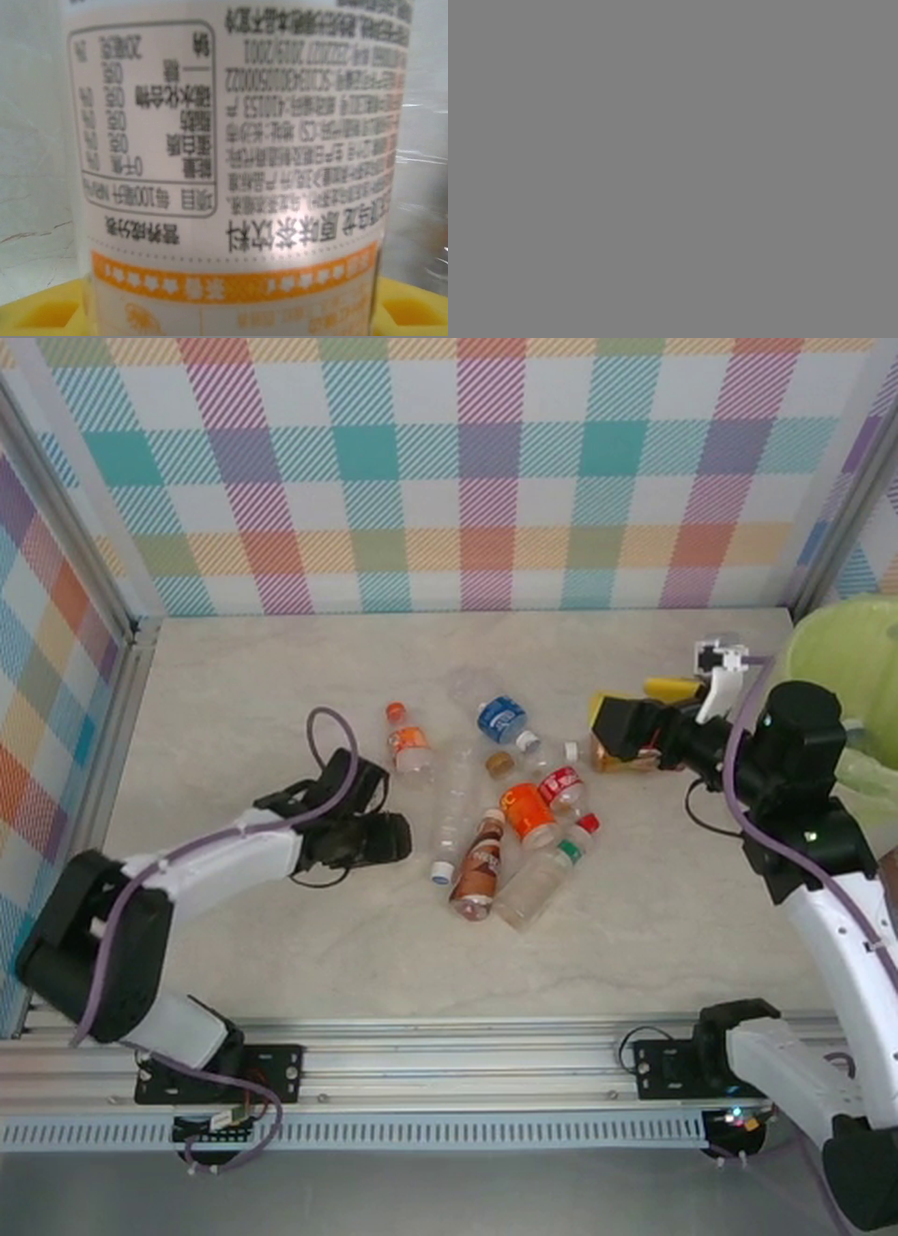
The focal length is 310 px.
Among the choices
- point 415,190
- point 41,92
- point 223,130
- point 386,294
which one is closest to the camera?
point 223,130

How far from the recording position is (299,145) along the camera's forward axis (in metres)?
0.04

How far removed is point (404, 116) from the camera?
0.16 metres

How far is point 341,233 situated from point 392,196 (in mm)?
127

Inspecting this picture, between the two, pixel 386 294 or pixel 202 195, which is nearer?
pixel 202 195

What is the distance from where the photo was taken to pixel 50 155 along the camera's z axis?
11.5cm

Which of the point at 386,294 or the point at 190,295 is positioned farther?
the point at 386,294

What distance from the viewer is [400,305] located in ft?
0.23

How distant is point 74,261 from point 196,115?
104 millimetres

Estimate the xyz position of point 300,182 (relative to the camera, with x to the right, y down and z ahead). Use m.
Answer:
(0.011, 0.002, 0.046)

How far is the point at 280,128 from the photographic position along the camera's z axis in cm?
4.4

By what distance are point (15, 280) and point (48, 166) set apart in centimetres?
4.4

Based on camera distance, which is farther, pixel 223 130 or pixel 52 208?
pixel 52 208

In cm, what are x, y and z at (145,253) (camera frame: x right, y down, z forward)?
(-1.2, 1.3, 4.8)

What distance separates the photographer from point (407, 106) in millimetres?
156

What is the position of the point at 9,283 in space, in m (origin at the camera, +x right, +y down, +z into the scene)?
(-0.079, 0.043, 0.115)

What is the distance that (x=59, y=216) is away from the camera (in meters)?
0.12

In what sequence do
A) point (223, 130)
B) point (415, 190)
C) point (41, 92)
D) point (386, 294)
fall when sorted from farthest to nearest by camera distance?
point (415, 190) → point (41, 92) → point (386, 294) → point (223, 130)

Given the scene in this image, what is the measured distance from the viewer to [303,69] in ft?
0.14

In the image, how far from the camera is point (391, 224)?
159 mm
